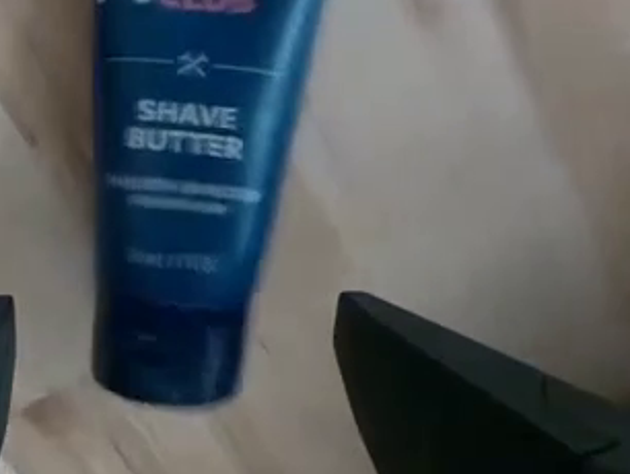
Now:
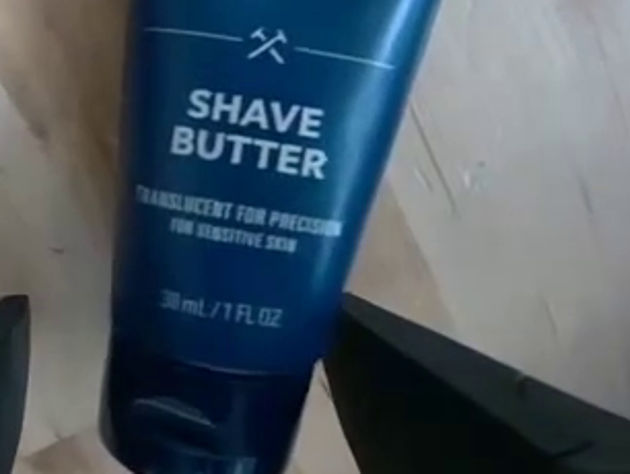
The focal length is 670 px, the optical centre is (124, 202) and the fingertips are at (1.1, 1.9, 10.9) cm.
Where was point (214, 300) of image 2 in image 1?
[168, 254]
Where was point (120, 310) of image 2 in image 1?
[102, 268]
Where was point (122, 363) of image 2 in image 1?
[109, 309]
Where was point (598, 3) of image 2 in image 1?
[446, 32]
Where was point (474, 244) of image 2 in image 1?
[371, 214]
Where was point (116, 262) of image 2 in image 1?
[96, 232]
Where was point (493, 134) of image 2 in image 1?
[377, 130]
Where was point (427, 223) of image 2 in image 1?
[333, 199]
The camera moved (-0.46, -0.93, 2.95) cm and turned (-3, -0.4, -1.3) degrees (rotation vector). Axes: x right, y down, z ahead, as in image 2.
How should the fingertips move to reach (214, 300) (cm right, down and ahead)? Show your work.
Same point in image 1: (168, 254)
Lens distortion: small
With the camera's turn undone = (168, 254) rotated by (3, 0.4, 1.3) degrees = (172, 220)
Shift in y = 220 − 300 = -80 px
Pixels from centre = 220 − 202 = 18 px
Depth = (focal length × move down − pixels from centre × move ahead) / shift = (670 × (-0.93) − 18 × 2.95) / (-80) = (-623.1 − 53.1) / (-80) = -676.2 / (-80) = 8.5 cm
Right of the camera = (x − centre x) × depth / focal length = (214 − 124) × 8.5 / 670 = 1.1 cm
Down from the camera = (y − centre y) × depth / focal length = (300 − 202) × 8.5 / 670 = 1.2 cm
From the fingertips = (right, down, depth) − fingertips = (1.1, 1.2, 8.5) − (1.1, 1.9, 10.9) = (0.0, -0.7, -2.4) cm
If I closed now, would that point be between the fingertips? maybe
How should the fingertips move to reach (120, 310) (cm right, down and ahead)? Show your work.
Same point in image 1: (102, 268)
Lens distortion: small
With the camera's turn undone = (102, 268) rotated by (3, 0.4, 1.3) degrees = (106, 232)
Shift in y = 232 − 310 = -78 px
Pixels from centre = 232 − 202 = 30 px
Depth = (focal length × move down − pixels from centre × move ahead) / shift = (670 × (-0.93) − 30 × 2.95) / (-78) = (-623.1 − 88.5) / (-78) = -711.6 / (-78) = 9.1 cm
Right of the camera = (x − centre x) × depth / focal length = (120 − 124) × 9.1 / 670 = -0.1 cm
Down from the camera = (y − centre y) × depth / focal length = (310 − 202) × 9.1 / 670 = 1.5 cm
From the fingertips = (right, down, depth) − fingertips = (-0.1, 1.5, 9.1) − (1.1, 1.9, 10.9) = (-1.2, -0.4, -1.8) cm
If I closed now, would that point be between the fingertips? yes
